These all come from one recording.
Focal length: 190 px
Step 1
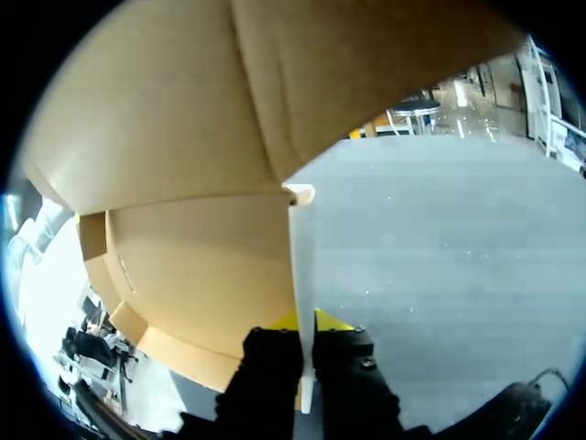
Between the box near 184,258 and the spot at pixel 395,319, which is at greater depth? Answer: the spot at pixel 395,319
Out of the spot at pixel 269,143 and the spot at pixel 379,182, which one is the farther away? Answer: I'd go with the spot at pixel 379,182.
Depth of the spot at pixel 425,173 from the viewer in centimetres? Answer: The depth is 26.0 centimeters.
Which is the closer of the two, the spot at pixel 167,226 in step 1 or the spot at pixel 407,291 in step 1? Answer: Going with the spot at pixel 167,226 in step 1.
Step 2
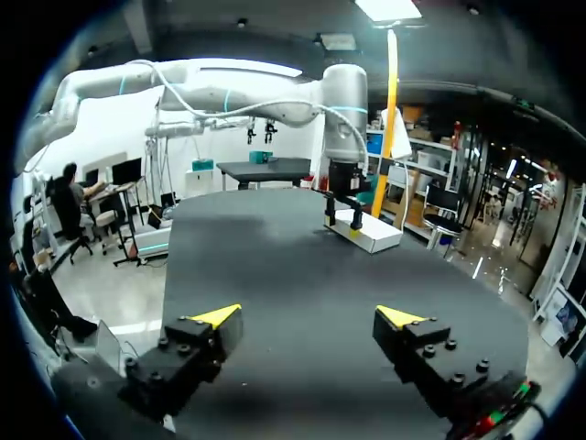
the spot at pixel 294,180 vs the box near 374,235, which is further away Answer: I'd go with the spot at pixel 294,180.
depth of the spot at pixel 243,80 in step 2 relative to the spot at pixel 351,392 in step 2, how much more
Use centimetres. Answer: 220.1 centimeters more distance.
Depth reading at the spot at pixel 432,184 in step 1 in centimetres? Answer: About 23.7 centimeters.
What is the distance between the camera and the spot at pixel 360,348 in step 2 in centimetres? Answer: 22.8 centimeters.
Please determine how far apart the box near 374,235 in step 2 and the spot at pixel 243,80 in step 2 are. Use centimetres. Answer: 350.0 centimeters or so.
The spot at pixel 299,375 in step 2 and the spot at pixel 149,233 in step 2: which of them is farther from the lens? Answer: I'd go with the spot at pixel 149,233 in step 2.
